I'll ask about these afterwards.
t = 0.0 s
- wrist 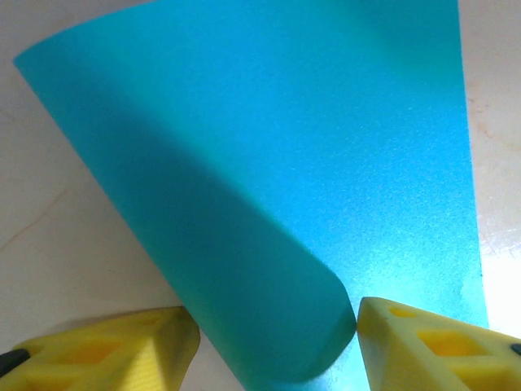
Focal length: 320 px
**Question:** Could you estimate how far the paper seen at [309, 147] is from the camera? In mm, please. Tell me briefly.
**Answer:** Roughly 76 millimeters.

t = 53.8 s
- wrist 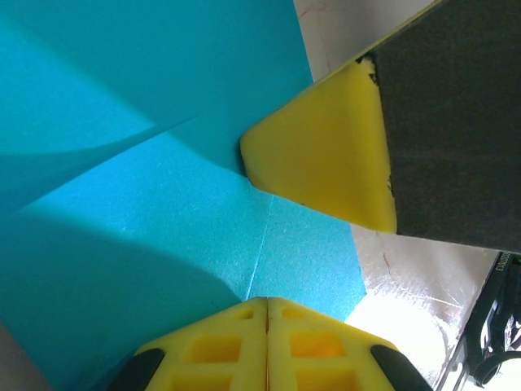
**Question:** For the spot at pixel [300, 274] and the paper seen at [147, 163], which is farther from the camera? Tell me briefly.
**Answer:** The spot at pixel [300, 274], I'd say.

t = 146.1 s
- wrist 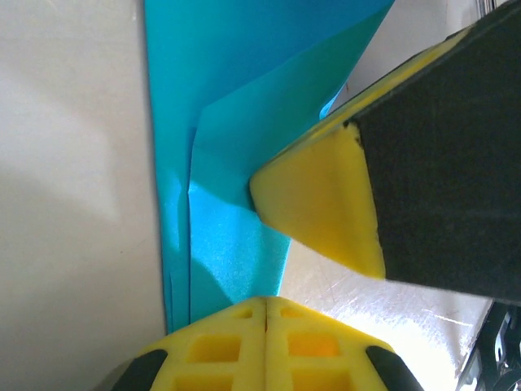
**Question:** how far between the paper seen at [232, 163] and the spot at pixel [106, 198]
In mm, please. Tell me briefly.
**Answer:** Looks like 34 millimeters.

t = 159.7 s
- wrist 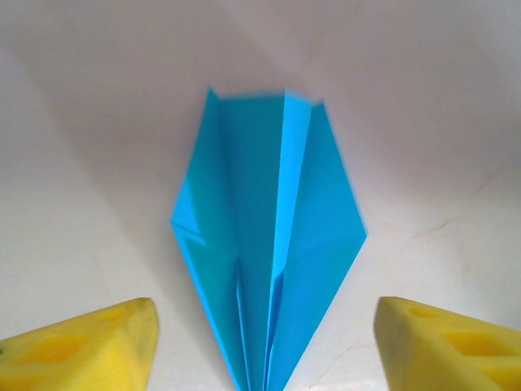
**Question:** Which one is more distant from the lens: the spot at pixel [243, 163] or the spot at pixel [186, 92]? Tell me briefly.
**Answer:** The spot at pixel [186, 92] is further away.

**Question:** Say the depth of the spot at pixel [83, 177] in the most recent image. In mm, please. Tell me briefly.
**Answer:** 200 millimeters.

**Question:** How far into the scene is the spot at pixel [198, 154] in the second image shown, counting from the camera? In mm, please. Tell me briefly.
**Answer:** It's about 78 millimeters away.

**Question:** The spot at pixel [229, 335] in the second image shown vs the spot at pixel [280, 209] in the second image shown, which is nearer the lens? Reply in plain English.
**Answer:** Looks like the spot at pixel [229, 335] in the second image shown.

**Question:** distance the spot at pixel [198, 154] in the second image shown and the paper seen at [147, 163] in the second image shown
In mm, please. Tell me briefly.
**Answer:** Around 13 millimeters, point to point.

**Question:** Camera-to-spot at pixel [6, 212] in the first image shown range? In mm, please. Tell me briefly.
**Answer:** Around 68 millimeters.

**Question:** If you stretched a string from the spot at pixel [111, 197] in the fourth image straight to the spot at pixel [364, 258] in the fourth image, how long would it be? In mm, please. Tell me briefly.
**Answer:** That's roughly 171 millimeters.

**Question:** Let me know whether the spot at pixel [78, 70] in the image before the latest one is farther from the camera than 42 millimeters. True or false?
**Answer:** true

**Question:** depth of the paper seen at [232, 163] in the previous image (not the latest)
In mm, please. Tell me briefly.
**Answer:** 89 millimeters from the camera.

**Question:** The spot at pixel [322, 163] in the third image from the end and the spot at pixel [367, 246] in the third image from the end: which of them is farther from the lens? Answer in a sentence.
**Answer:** The spot at pixel [367, 246] in the third image from the end is more distant.

